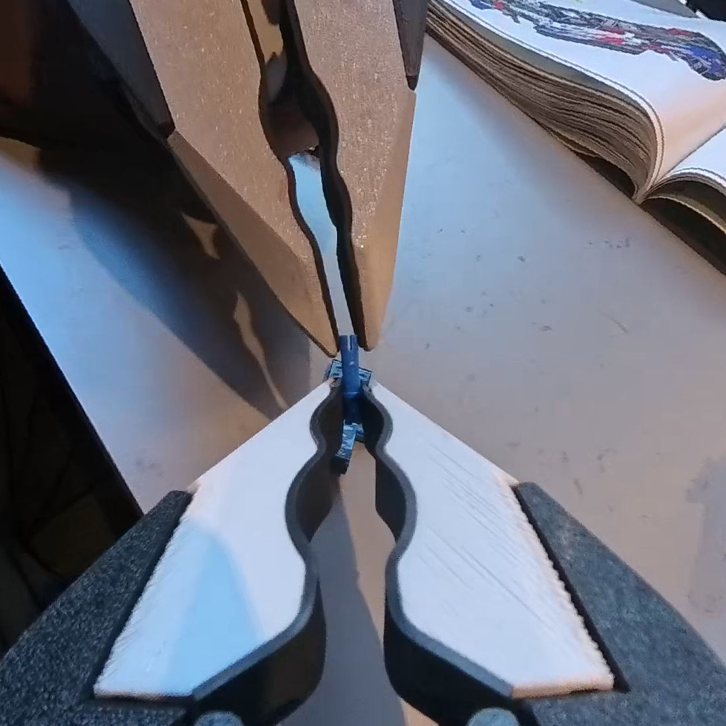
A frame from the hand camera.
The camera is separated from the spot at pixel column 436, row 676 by 63mm.
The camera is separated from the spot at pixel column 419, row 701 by 68mm.
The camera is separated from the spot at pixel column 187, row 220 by 239mm.
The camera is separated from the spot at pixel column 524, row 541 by 82mm.
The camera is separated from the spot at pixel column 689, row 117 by 332mm.
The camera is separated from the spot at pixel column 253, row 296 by 225mm.
